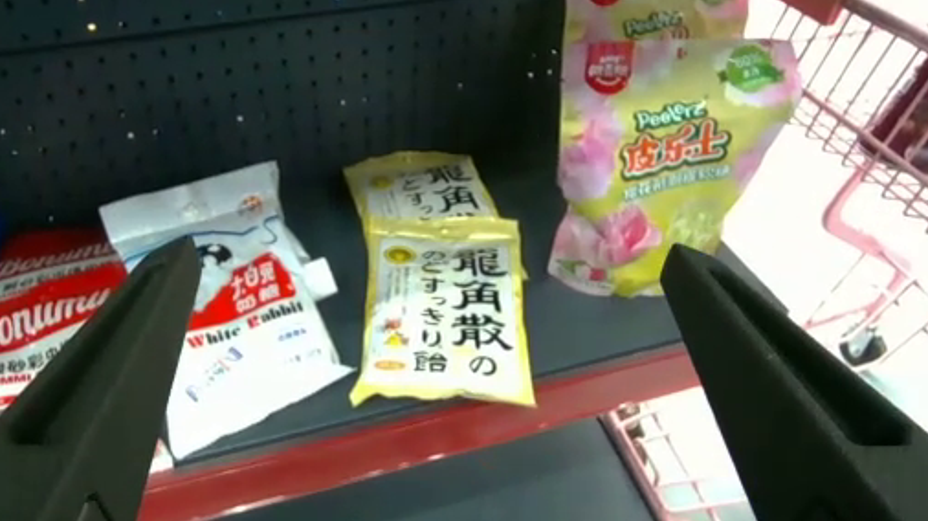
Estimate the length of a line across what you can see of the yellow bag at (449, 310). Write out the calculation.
Actual size ≈ 12.1 cm
Opposite edges: (367, 310), (521, 310)
Apparent size = 521 - 367 = 154 px
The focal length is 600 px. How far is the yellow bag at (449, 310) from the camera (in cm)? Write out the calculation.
Depth = focal length · actual size / apparent size = 600 · 12.1 / 154 = 47.1 cm
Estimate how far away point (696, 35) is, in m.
0.536
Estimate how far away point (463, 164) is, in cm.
60.8
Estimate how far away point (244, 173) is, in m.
0.513
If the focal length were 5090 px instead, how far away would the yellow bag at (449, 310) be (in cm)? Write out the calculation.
Depth = focal length · actual size / apparent size = 5090 · 12.1 / 154 = 399.9 cm
